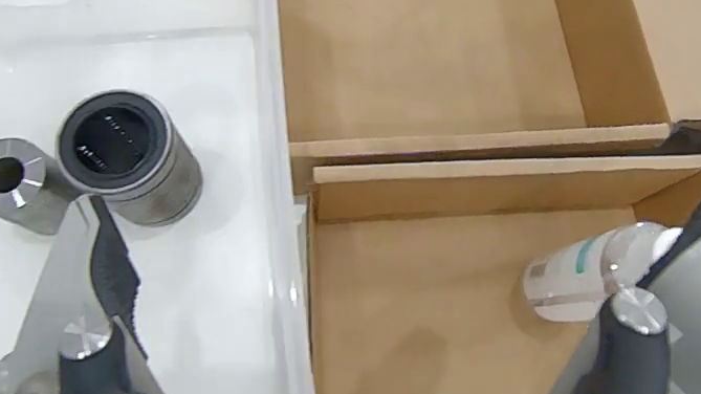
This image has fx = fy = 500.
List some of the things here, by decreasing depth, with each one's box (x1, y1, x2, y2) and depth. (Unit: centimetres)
metal cylinder: [58, 90, 202, 225]; 26.0 cm
clear plastic bottle: [523, 222, 681, 323]; 23.6 cm

